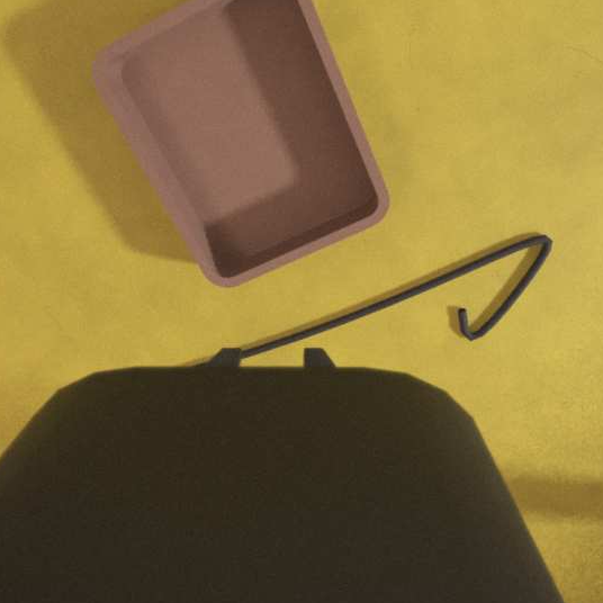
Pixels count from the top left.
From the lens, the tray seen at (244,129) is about 340 millimeters away.
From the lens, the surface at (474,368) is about 415 millimeters away.
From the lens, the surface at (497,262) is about 380 millimeters away.
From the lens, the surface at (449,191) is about 359 millimeters away.
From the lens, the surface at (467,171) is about 354 millimeters away.
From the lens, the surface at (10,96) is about 335 millimeters away.
